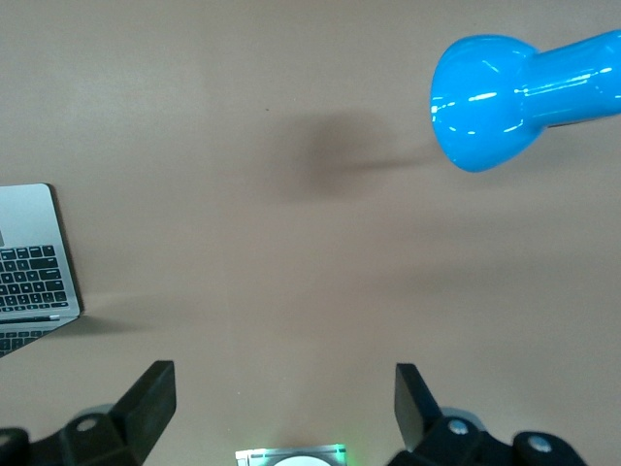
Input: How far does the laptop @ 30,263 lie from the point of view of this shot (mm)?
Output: 566 mm
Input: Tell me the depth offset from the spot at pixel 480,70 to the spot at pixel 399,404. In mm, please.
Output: -148 mm
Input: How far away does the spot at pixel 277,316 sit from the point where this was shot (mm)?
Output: 609 mm
